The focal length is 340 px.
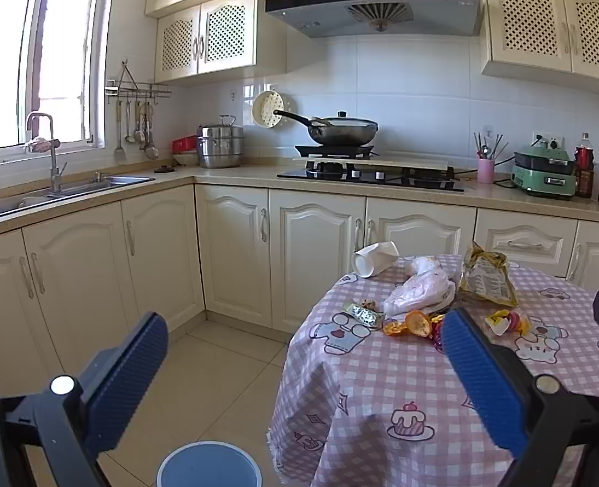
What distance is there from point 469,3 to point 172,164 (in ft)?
6.263

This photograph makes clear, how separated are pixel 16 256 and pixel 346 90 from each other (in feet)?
5.577

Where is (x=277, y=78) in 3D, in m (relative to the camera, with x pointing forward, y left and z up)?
(1.816, 0.132, 0.968)

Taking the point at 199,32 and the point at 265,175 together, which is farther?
the point at 199,32

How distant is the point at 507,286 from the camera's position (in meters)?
0.518

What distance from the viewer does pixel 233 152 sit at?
1845mm

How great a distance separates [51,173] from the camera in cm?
123.0

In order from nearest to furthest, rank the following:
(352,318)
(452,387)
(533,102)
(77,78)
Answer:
(452,387), (352,318), (533,102), (77,78)

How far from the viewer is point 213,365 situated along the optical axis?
144.1cm

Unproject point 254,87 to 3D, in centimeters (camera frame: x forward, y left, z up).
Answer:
(189.1, 27.8, 94.9)

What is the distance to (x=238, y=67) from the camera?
1.576 m

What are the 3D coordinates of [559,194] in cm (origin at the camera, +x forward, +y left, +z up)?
(101.1, -101.0, 16.8)

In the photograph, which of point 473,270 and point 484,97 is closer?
point 473,270

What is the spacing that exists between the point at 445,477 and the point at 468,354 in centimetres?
26.3

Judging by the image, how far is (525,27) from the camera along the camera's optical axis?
0.952 metres

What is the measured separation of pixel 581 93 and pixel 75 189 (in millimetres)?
2492

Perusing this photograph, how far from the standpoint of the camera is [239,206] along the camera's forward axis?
1.468 m

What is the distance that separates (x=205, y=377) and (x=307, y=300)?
1.869ft

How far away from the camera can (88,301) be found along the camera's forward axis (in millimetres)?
1070

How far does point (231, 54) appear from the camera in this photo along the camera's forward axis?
1.558 metres

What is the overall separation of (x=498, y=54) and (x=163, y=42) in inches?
74.06

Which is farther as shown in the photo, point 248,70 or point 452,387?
point 248,70

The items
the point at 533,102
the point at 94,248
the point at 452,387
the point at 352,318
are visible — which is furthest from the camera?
the point at 533,102
